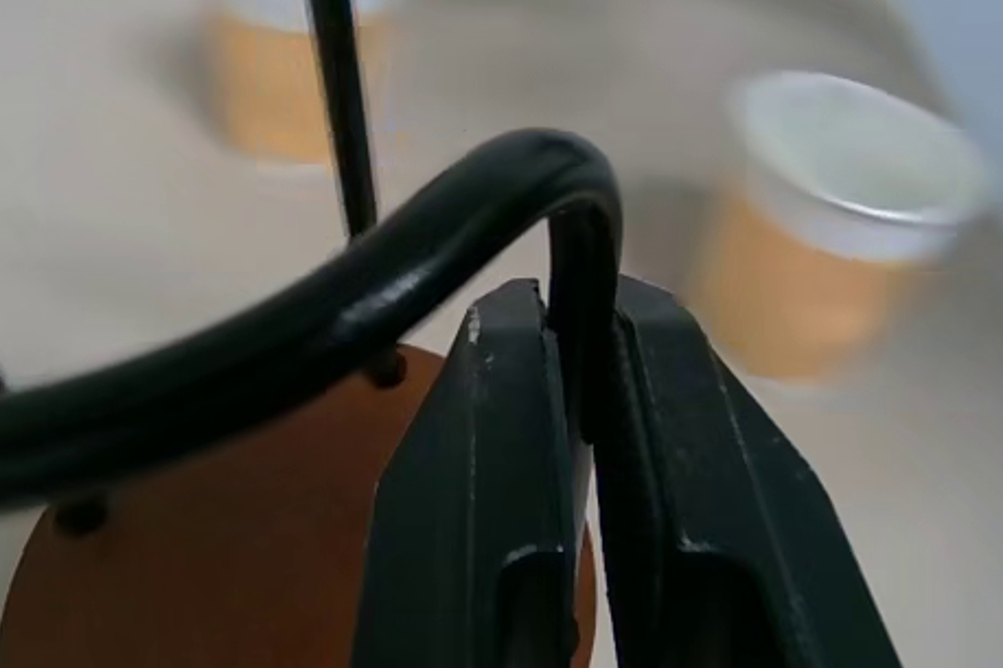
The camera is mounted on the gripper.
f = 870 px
The cup at (x=796, y=257) is approximately 6.1 cm in width.
The physical length of the cup at (x=796, y=257) comes to roughly 9.4 cm.
